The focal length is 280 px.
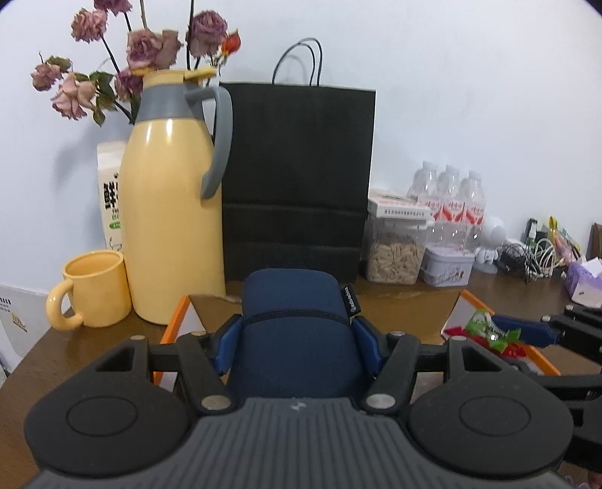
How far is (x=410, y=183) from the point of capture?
0.558 metres

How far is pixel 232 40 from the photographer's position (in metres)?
0.256

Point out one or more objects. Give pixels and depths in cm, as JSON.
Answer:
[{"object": "small tin", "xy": [445, 267], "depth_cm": 47.4}, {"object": "yellow thermos jug", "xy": [169, 210], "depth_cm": 28.5}, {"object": "yellow mug", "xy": [94, 289], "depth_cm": 27.8}, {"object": "dark blue soft pouch", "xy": [294, 327], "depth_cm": 12.6}, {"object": "black paper bag", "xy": [297, 180], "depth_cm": 43.2}, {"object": "seed jar", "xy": [395, 252], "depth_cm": 46.3}]

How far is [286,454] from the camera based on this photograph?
0.142ft

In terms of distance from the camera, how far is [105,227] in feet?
1.156

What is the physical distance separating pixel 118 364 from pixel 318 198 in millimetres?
395

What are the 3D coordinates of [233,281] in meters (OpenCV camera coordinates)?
(-0.112, 0.050, 0.465)

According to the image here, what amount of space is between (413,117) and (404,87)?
68 mm

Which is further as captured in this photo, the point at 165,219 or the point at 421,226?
the point at 421,226

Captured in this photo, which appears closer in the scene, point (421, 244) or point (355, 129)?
point (355, 129)

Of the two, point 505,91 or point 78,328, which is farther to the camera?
point 505,91

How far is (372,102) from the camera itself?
0.382 meters

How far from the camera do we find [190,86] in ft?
0.877

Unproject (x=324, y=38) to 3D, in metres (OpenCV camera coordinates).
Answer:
(0.048, -0.423, 0.439)

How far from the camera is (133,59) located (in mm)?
253

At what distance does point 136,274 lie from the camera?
306mm

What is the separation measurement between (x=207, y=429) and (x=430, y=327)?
1.114 feet

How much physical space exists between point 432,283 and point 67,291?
0.582 meters
